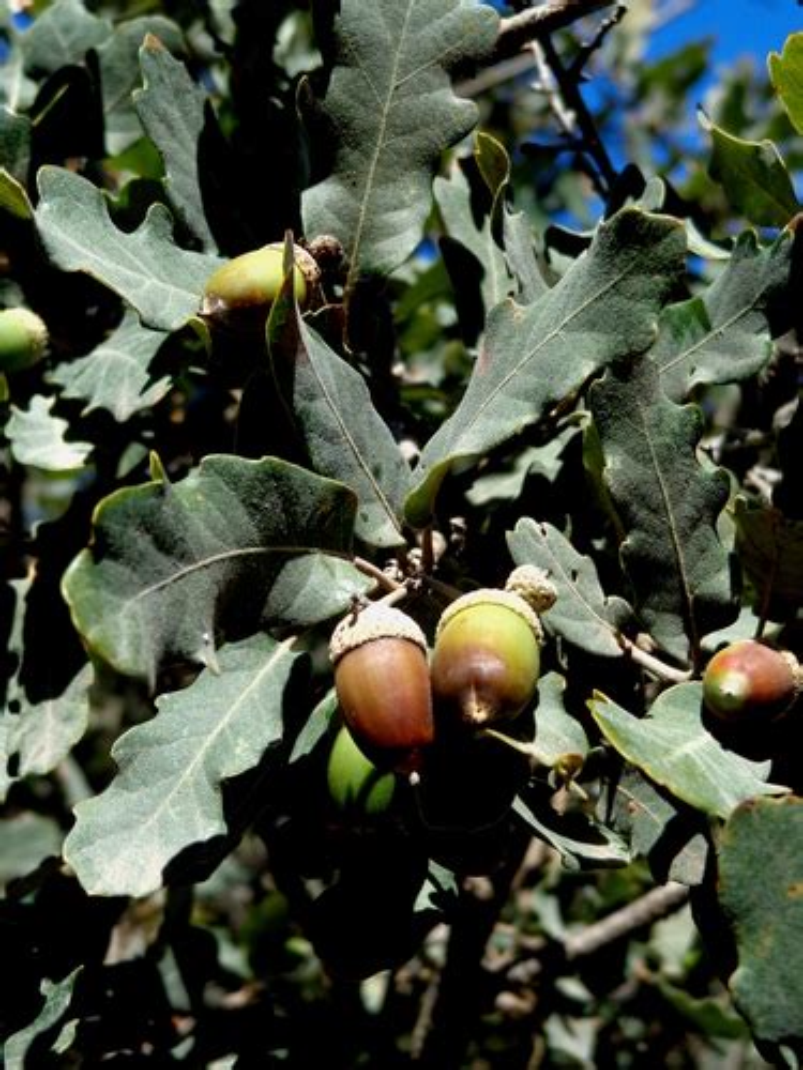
The distance from the camera to the twig @ (581, 120) is 39 cm.
The photo places the acorn cluster at a depth of 26 cm.
The photo places the point at (350, 112) at a depth of 30 cm.
